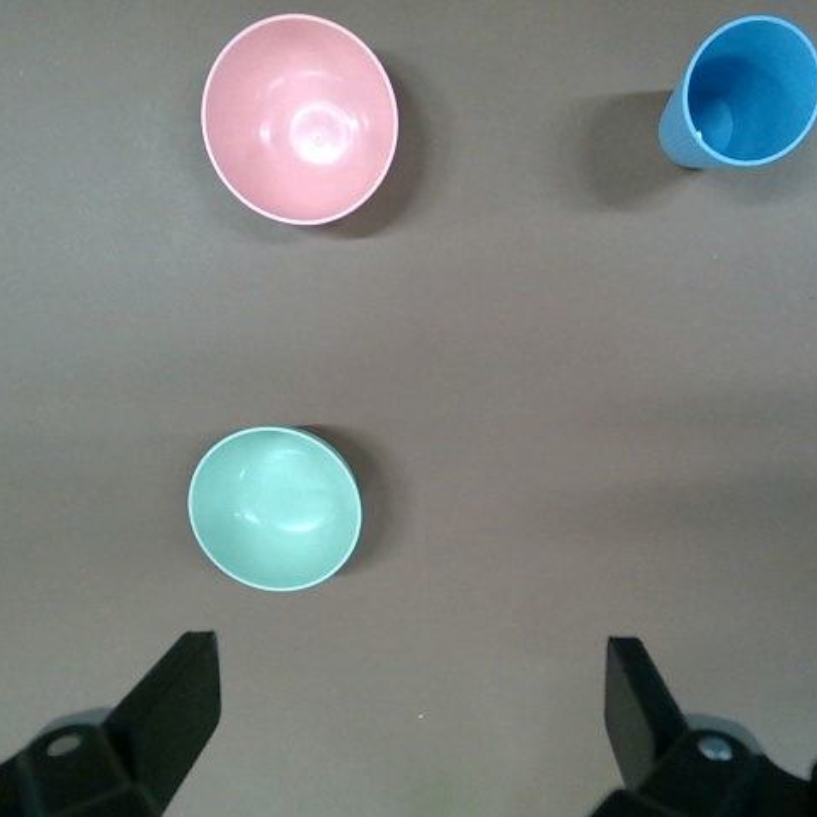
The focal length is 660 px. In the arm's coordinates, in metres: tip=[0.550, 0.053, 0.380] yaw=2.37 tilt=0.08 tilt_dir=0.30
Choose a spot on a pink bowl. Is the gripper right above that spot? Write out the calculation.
Pink bowl: pixel (300, 106)
Where the gripper would land: (461, 398)
Error right in the image ≈ -0.116 m
Error up in the image ≈ 0.222 m
Image right, in the arm's axes = (cos(yaw), sin(yaw)) = (cos(2.37), sin(2.37)) = (-0.717, 0.697)
Image up, in the arm's axes = (-sin(yaw), cos(yaw)) = (-0.697, -0.717)
Move = error right * image right + error up * image up = -0.116 * (-0.717, 0.697) + 0.222 * (-0.697, -0.717) = (-0.072, -0.240) m
New position = tip + move = (0.550, 0.053) + (-0.072, -0.240) = (0.478, -0.187) m
Length of the move = sqrt((-0.072)^2 + (-0.240)^2) = 0.251 m
Lined up (within 0.02 m)? 0.251 >= 0.02, so no
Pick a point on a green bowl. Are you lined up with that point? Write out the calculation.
Green bowl: pixel (274, 497)
Where the gripper would land: (461, 398)
Error right in the image ≈ -0.157 m
Error up in the image ≈ -0.083 m
Image right, in the arm's axes = (cos(yaw), sin(yaw)) = (cos(2.37), sin(2.37)) = (-0.717, 0.697)
Image up, in the arm's axes = (-sin(yaw), cos(yaw)) = (-0.697, -0.717)
Move = error right * image right + error up * image up = -0.157 * (-0.717, 0.697) + (-0.083) * (-0.697, -0.717) = (0.170, -0.050) m
New position = tip + move = (0.550, 0.053) + (0.170, -0.050) = (0.720, 0.003) m
Length of the move = sqrt(0.170^2 + (-0.050)^2) = 0.177 m
Lined up (within 0.02 m)? 0.177 >= 0.02, so no
